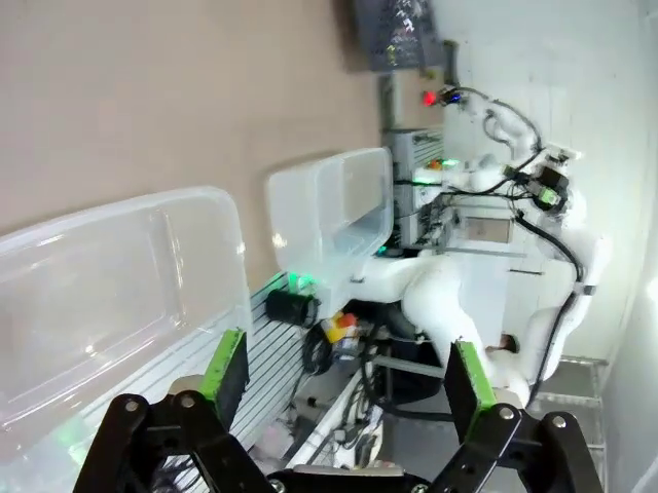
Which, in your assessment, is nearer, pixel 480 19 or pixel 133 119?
pixel 133 119

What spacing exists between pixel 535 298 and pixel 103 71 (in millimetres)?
2850

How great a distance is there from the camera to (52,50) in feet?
0.922

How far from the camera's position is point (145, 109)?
40.7 centimetres

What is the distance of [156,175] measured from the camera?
1.449ft

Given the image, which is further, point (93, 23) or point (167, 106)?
point (167, 106)

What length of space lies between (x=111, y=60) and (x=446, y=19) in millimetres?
2583

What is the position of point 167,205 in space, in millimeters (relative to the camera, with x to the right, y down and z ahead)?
(-206, -65, 469)

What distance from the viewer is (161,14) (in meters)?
0.388

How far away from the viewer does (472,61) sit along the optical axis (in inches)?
87.36

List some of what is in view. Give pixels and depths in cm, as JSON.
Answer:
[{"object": "tub", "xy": [186, 220], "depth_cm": 50.6}, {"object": "dark basket", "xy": [396, 31], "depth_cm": 69.4}]

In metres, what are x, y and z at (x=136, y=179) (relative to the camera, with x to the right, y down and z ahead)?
(-0.228, -0.093, 0.416)

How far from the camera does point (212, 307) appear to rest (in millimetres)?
565

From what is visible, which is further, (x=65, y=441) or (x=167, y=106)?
(x=167, y=106)

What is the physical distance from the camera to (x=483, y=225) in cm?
221.3

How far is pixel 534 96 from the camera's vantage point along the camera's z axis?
2.125 m

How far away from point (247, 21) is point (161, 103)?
22.5 centimetres

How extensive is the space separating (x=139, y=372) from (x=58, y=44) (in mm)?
410
